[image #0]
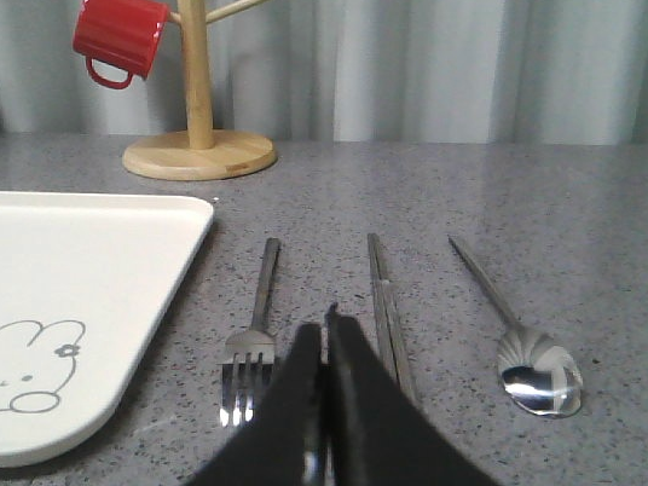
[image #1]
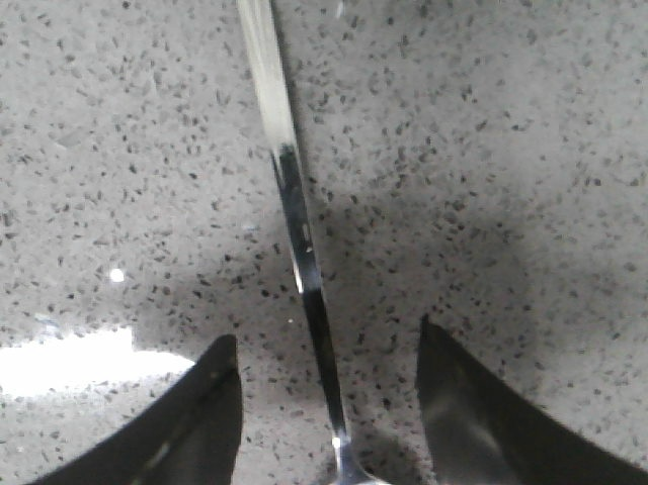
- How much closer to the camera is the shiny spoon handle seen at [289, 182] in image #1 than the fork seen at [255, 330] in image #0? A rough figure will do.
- 16 cm
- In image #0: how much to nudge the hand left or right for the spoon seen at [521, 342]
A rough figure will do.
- Right by 10 cm
